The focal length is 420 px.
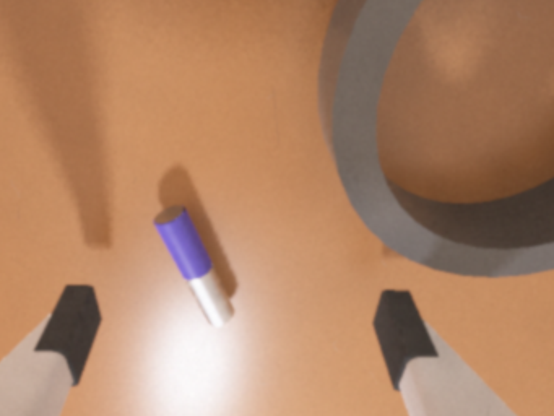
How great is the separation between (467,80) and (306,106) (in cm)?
4.2

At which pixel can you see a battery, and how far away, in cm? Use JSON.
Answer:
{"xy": [194, 264], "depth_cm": 12.8}

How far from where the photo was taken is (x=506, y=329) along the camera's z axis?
0.164m

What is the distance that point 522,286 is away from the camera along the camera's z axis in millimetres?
153

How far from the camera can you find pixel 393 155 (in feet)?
0.411

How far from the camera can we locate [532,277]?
0.497ft

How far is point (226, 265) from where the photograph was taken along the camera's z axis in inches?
5.59

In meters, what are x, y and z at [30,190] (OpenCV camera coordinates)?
(-0.075, -0.005, 0.123)

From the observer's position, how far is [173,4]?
0.102m

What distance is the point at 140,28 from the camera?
0.341 ft

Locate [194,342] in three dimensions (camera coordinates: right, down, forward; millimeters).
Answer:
(-32, 52, 160)

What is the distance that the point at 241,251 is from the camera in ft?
0.457
